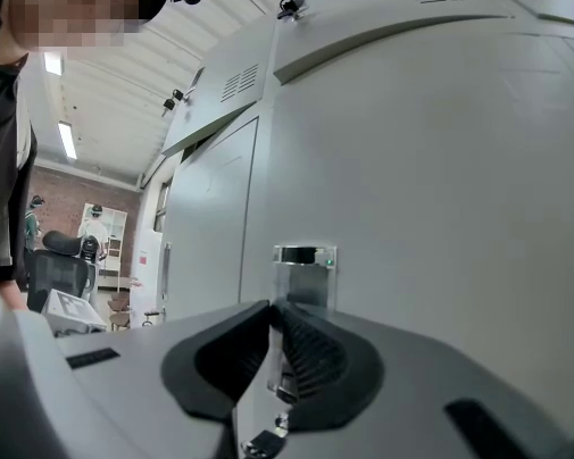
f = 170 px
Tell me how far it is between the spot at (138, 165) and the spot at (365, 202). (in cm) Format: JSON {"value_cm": 450.0}
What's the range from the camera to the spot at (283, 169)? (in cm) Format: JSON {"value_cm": 13.3}
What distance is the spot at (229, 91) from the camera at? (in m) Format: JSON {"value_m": 0.221}
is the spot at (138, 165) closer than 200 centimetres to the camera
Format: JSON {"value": false}
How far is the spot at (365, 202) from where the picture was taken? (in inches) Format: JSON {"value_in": 3.5}
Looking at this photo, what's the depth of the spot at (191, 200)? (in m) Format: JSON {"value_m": 0.246}
